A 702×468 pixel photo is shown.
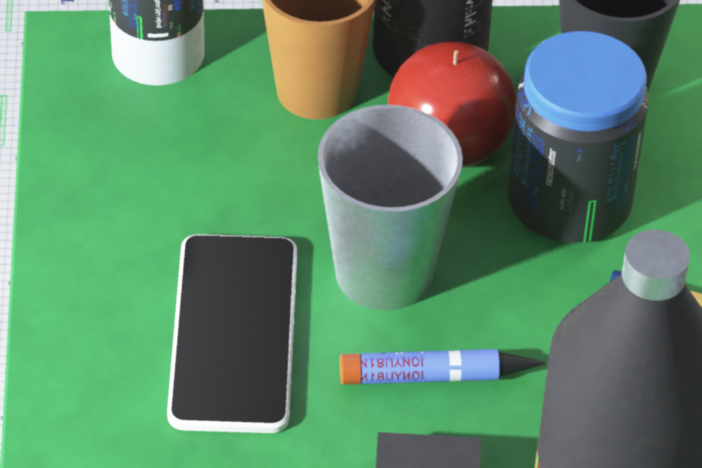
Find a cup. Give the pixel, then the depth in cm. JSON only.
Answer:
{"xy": [390, 175], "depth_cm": 164.5}

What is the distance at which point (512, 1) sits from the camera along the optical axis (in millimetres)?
3026

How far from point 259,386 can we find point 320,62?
0.735 feet

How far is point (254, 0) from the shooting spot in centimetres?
301.7

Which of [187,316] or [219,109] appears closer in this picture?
[187,316]

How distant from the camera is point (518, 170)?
65.39 inches

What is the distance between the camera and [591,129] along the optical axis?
1.604 m

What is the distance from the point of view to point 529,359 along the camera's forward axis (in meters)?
1.607

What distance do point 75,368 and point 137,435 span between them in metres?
0.062

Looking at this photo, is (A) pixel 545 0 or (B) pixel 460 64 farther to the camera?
(A) pixel 545 0

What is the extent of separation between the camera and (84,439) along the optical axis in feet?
5.171

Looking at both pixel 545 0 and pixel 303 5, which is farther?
pixel 545 0

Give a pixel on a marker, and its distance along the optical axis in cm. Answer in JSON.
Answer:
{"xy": [431, 366], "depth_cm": 159.7}

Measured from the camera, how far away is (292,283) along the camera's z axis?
1.646 meters

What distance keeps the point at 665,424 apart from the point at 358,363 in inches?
13.02

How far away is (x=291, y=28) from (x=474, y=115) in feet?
0.407

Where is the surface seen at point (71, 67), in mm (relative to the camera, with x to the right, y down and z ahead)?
(-181, -108, 1772)

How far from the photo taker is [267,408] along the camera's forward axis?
1584 millimetres

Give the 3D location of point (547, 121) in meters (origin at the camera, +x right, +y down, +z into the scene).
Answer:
(0.116, -0.067, 1.613)
